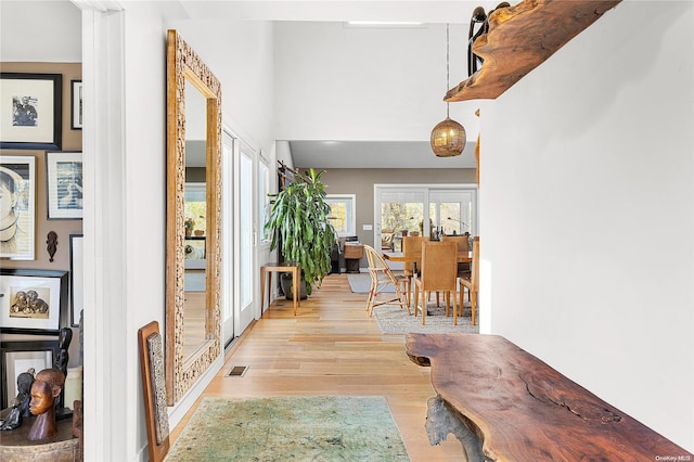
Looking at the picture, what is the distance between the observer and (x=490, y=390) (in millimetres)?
1179

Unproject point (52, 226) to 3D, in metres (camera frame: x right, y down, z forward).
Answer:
(-1.33, -0.02, 1.80)

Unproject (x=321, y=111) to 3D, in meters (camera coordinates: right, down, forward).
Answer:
(-0.40, -1.87, 6.22)

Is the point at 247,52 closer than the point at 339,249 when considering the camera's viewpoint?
Yes

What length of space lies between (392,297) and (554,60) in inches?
192

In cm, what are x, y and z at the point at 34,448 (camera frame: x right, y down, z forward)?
(-123, 85, 156)

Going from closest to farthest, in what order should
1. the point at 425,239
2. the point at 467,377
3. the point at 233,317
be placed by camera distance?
the point at 467,377
the point at 233,317
the point at 425,239

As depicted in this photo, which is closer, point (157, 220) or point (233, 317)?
point (157, 220)

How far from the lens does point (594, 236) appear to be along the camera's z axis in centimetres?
121

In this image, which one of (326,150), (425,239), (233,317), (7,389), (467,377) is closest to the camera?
(467,377)

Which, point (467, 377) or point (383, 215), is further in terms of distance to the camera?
point (383, 215)

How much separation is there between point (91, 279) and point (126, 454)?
738 millimetres

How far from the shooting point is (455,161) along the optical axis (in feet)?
29.6

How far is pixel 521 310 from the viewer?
1.72 meters

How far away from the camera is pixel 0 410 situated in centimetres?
174

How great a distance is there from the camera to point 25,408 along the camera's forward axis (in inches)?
67.2

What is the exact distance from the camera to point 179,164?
2088mm

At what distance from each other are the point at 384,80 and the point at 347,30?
95 centimetres

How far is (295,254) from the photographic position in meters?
5.11

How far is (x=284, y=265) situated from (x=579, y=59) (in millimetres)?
4528

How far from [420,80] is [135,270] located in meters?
5.56

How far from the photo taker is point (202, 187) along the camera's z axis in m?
2.54

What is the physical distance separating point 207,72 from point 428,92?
440cm
